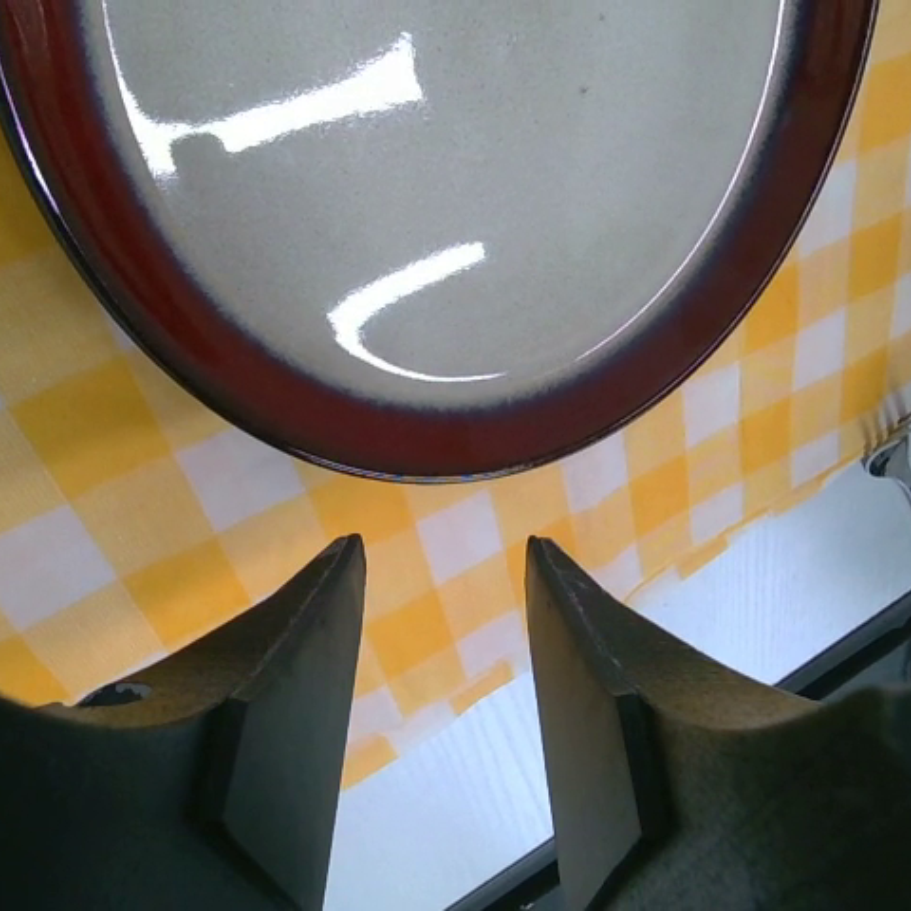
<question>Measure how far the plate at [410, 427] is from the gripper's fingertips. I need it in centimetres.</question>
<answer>approximately 4.7 cm</answer>
